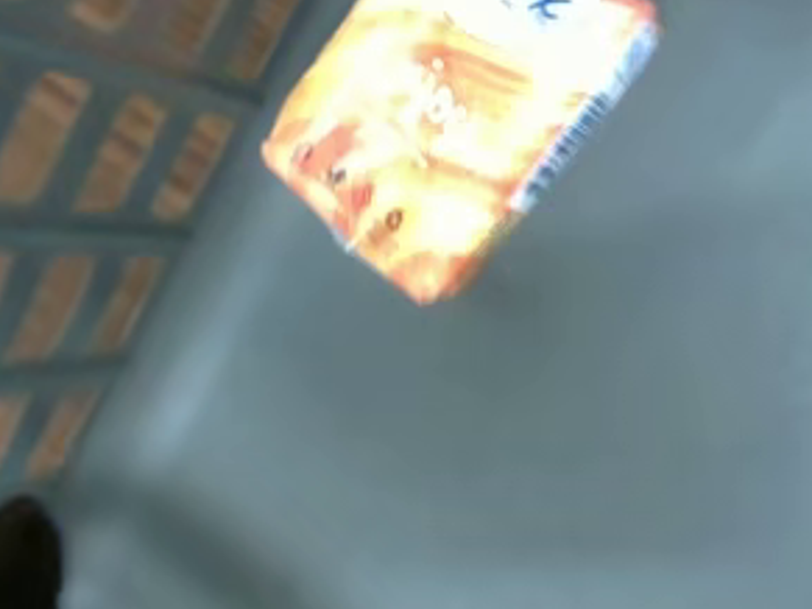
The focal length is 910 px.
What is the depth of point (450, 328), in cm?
21.2
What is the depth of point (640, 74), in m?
0.197
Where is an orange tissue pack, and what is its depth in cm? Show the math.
Location: (481, 60)
Endpoints: (351, 15), (556, 169)
Span in the image = sqrt((556 - 351)**2 + (169 - 15)**2) = 256 px
Real span ~ 5.3 cm
Distance from the camera = focal length * real span / span in the image = 910 * 5.3 / 256 = 18.8 cm
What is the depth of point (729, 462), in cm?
19.4
